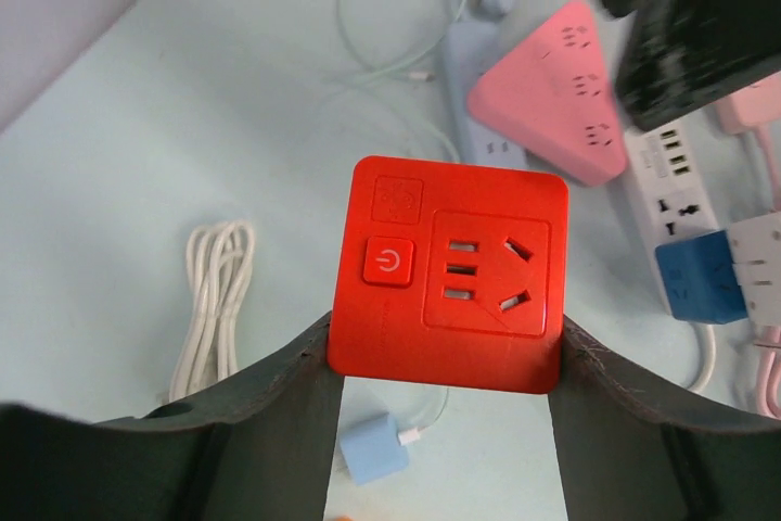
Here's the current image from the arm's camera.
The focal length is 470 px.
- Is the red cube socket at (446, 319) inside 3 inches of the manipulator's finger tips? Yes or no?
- Yes
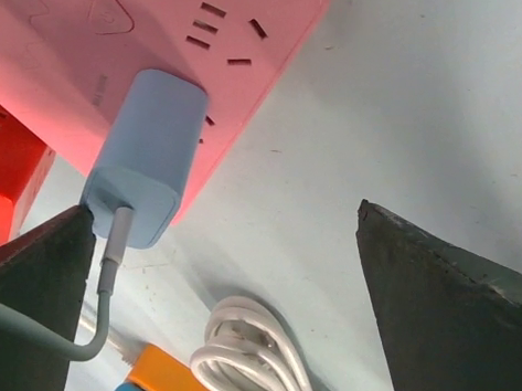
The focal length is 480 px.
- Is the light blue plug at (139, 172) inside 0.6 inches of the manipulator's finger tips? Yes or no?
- No
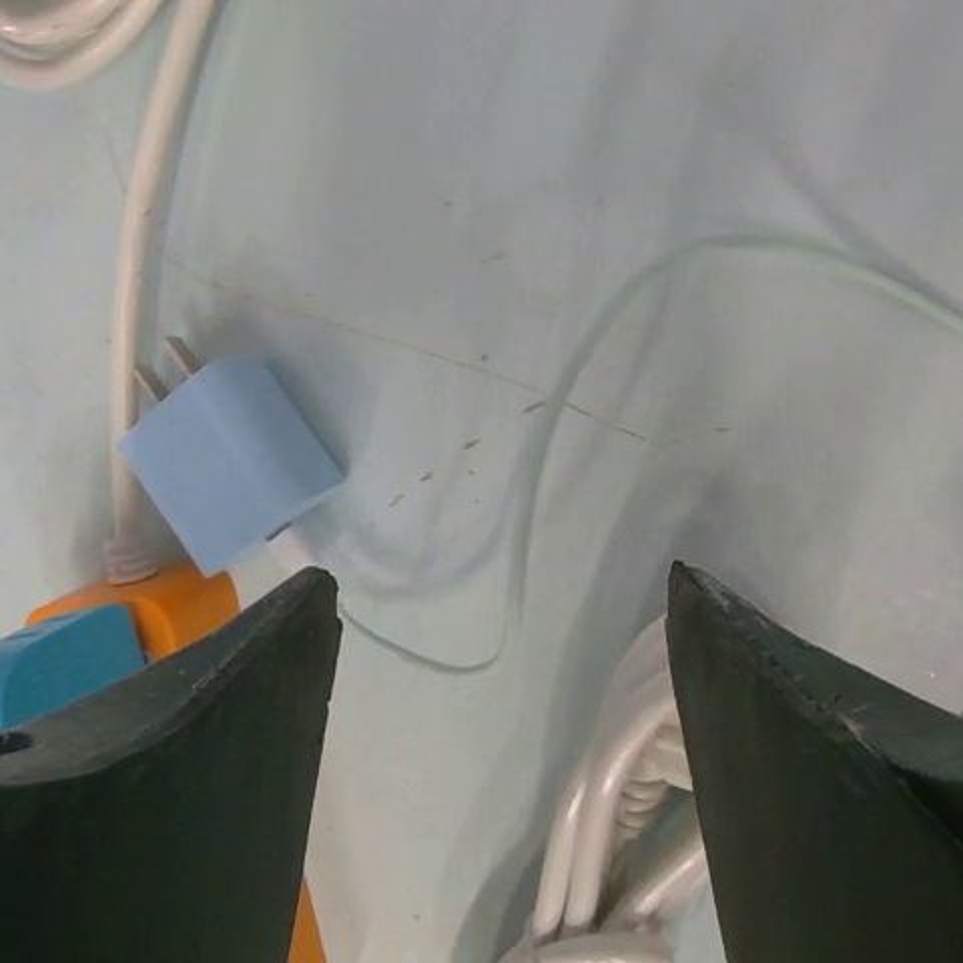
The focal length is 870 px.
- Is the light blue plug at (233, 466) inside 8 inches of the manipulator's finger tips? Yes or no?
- Yes
